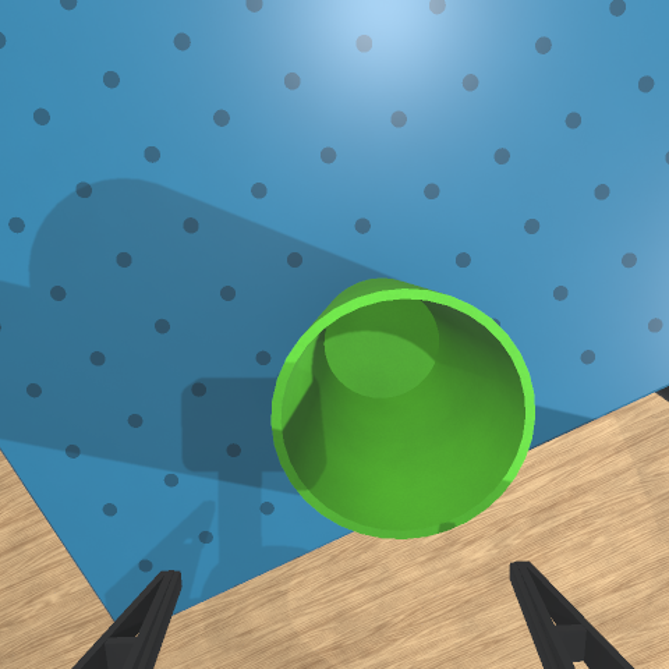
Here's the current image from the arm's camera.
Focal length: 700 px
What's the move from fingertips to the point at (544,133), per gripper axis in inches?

3.3 inches right, 3.6 inches up, 6.7 inches forward.

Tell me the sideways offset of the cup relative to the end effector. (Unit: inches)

1.0 inches right.

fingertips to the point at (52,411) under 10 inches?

Yes.

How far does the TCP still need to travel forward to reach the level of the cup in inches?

5.7 inches.

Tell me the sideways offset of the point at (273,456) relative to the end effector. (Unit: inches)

1.2 inches left.

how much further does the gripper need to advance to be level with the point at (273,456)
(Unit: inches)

6.4 inches.

